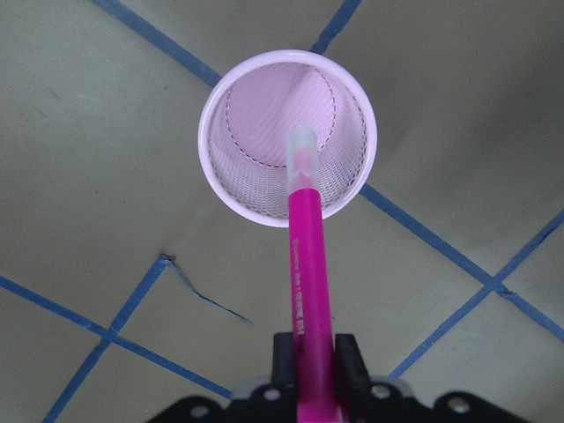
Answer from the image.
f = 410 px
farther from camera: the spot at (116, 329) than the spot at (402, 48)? Yes.
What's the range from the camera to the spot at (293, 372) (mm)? 128 mm.
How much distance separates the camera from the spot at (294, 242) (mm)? 172 mm.
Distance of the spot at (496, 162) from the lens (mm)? 316 mm.
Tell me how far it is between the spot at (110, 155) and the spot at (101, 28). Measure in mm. 86 mm.
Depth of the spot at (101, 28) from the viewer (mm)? 265 mm.
